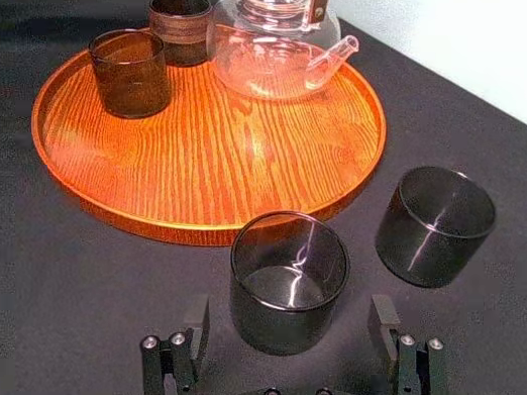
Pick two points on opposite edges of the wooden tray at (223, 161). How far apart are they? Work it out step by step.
Actual size ≈ 28.9 cm
Opposite edges: (34, 141), (380, 159)
Apparent size = √((380 − 34)² + (159 − 141)²) = 346 px
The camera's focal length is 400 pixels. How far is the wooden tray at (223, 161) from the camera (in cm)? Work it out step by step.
Distance from the camera = focal length × actual size ÷ apparent size = 400 × 28.9 ÷ 346 = 33.4 cm
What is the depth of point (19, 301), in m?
0.246
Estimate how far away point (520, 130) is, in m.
0.423
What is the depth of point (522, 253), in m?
0.306
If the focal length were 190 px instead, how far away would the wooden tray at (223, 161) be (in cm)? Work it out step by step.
Distance from the camera = focal length × actual size ÷ apparent size = 190 × 28.9 ÷ 346 = 15.9 cm
